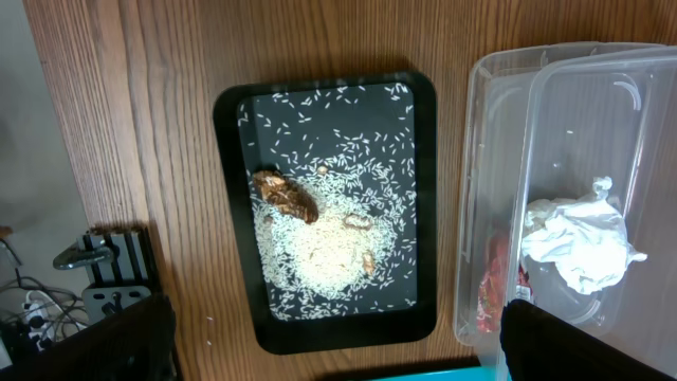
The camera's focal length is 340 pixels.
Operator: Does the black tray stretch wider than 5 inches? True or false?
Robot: True.
